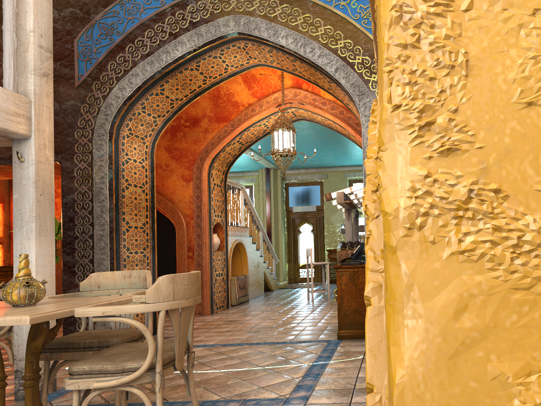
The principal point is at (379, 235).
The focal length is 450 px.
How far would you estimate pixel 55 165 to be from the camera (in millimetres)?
6724

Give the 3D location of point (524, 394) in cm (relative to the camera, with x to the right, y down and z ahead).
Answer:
(14, 15, 44)

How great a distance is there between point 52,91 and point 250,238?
8018 mm

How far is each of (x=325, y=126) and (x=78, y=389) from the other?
8.75 metres

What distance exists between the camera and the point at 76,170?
6.45m

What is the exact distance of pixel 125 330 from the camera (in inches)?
152

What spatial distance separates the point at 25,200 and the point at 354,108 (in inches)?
165

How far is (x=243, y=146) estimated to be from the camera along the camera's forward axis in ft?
34.3

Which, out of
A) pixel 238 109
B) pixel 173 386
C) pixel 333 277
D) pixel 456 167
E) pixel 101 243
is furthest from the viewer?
pixel 333 277

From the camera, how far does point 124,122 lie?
21.7 feet

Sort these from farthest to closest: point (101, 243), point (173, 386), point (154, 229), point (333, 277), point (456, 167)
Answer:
point (333, 277)
point (154, 229)
point (101, 243)
point (173, 386)
point (456, 167)

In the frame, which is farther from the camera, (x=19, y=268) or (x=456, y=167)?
(x=19, y=268)

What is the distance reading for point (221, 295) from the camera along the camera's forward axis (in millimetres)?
10242

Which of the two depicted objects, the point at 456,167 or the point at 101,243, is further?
the point at 101,243

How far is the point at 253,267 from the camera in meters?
12.6

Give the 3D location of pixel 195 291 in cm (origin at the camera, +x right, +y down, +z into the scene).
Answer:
(-120, 37, 296)

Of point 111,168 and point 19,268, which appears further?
point 111,168

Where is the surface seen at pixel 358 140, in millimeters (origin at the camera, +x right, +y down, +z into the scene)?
(-482, -2060, 9774)

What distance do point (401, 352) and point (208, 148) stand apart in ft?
33.1

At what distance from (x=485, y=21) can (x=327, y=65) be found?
623cm

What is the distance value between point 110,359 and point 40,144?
9.31 ft

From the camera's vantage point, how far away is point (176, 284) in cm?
280

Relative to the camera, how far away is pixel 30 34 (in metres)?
4.31
